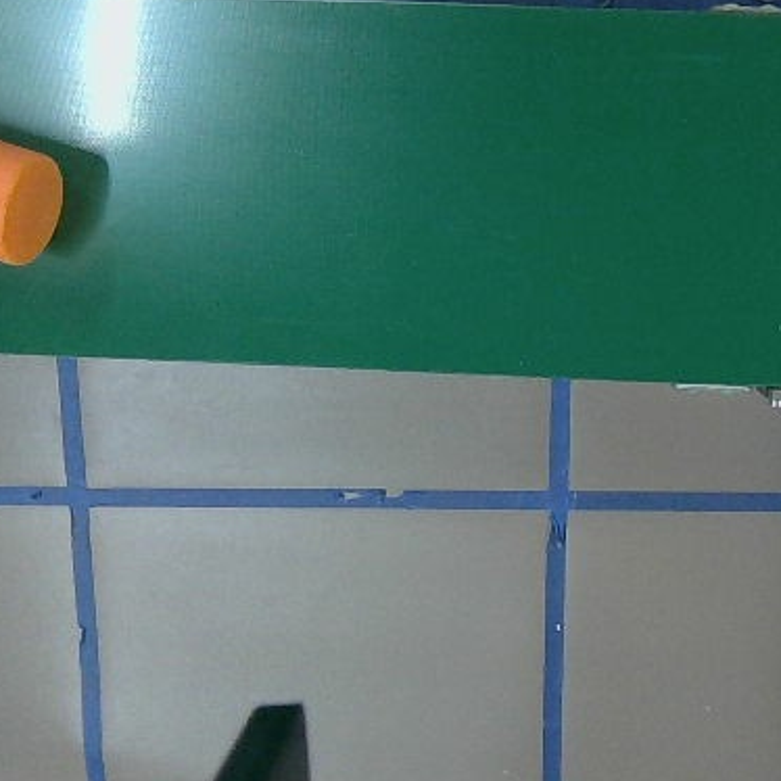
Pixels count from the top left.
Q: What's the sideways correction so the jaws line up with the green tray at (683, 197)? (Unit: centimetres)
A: 5.2cm right
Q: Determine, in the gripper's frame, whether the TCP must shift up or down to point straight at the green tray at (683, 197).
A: up
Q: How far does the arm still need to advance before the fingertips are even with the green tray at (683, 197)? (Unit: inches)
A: 9.8in
